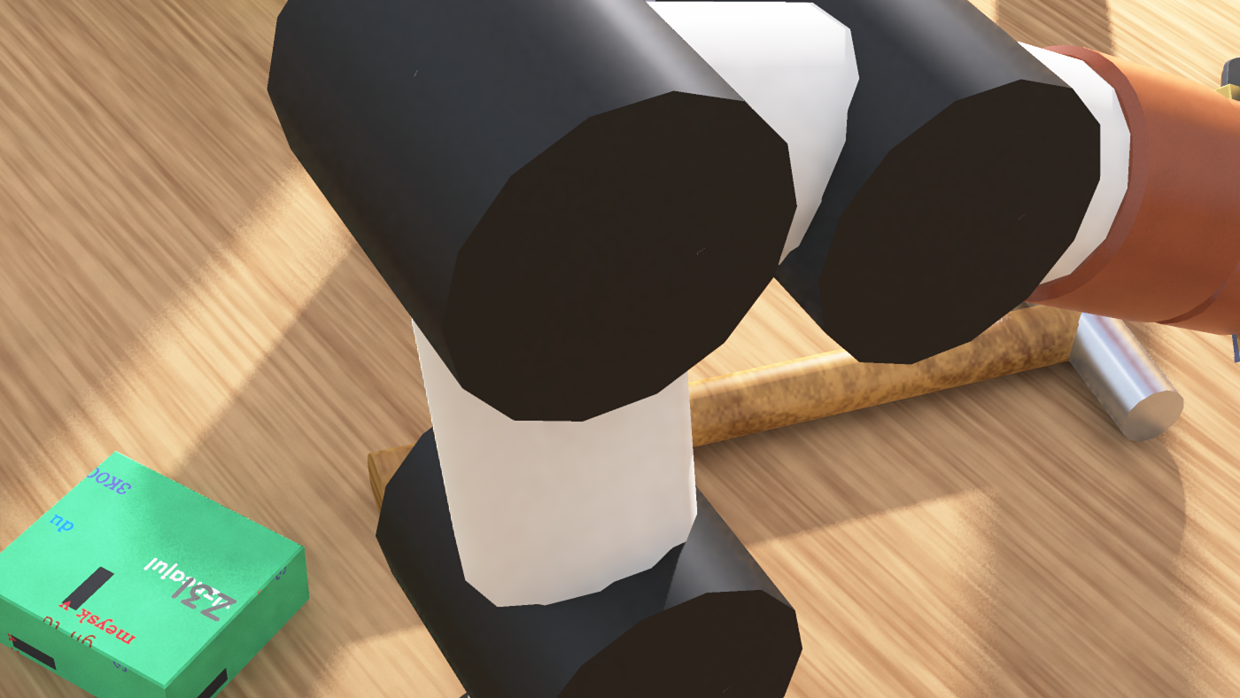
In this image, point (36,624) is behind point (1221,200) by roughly 13 centimetres.
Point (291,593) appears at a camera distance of 74 centimetres.
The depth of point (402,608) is 75 centimetres.
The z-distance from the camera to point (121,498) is 75 centimetres.
